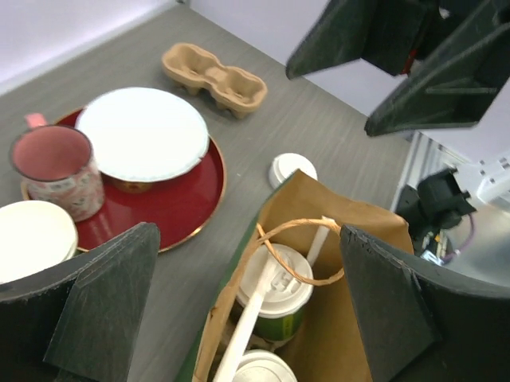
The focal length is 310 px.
The left/right displacement of the white lid at pixel (288, 294) relative to the tool tip is 37 millimeters right.
The approach-axis offset between the TCP and the red plate at pixel (181, 203) is 234 millimeters.
To bring the tool in line with the red plate at pixel (181, 203), nudge it left.
The along-axis distance from the fingertips to the small pink cup at pixel (52, 155) works out to 193 millimeters.
